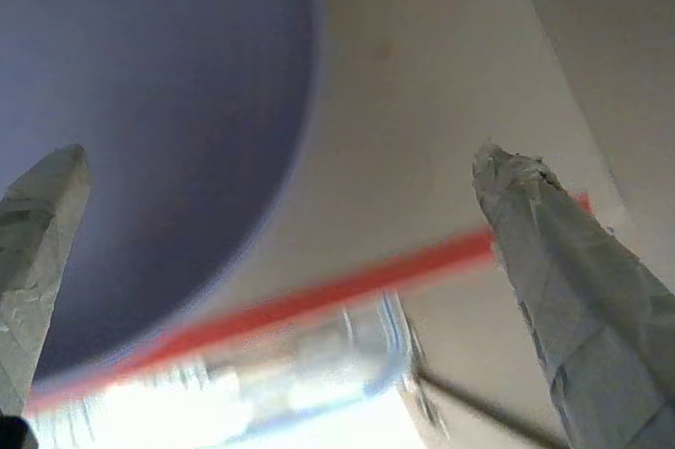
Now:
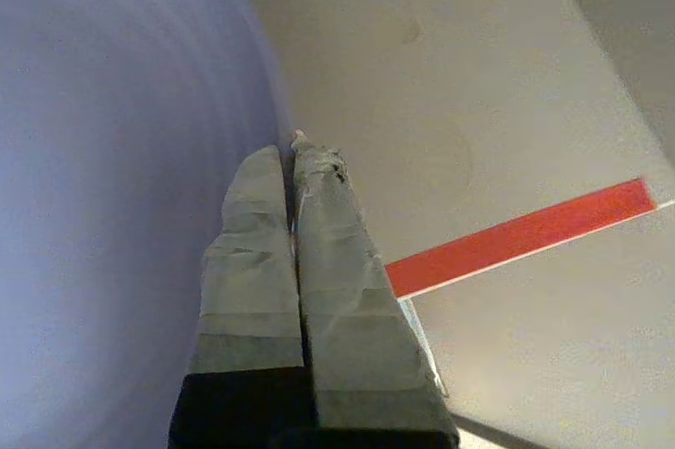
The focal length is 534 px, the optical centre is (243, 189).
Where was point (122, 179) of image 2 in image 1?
[103, 188]
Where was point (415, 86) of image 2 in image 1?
[382, 99]
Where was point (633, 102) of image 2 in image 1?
[583, 122]
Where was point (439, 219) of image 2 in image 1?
[397, 229]
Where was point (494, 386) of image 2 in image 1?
[462, 357]
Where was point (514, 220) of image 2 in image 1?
[466, 231]
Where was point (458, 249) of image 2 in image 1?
[413, 258]
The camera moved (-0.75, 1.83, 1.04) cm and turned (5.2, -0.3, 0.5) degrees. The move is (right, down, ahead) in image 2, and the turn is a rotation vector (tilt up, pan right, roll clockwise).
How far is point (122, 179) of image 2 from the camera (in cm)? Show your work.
In image 1: (103, 188)
Lens distortion: small
With the camera's turn undone = (103, 188) rotated by (-5.2, 0.3, -0.5) degrees = (106, 238)
Disparity in y = 238 - 179 = 59 px
Pixels from centre = 238 - 189 = 49 px
Depth = (focal length * move down - pixels from centre * move ahead) / disparity = (534 * 1.83 - 49 * 1.04) / 59 = (977.22 - 50.96) / 59 = 926.26 / 59 = 15.7 cm
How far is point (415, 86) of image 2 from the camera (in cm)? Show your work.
In image 1: (382, 99)
Lens distortion: small
With the camera's turn undone = (382, 99) rotated by (-5.2, 0.3, -0.5) degrees = (383, 147)
Disparity in y = 147 - 86 = 61 px
Pixels from centre = 147 - 189 = -42 px
Depth = (focal length * move down - pixels from centre * move ahead) / disparity = (534 * 1.83 - (-42) * 1.04) / 61 = (977.22 - (-43.68)) / 61 = 1020.9 / 61 = 16.7 cm
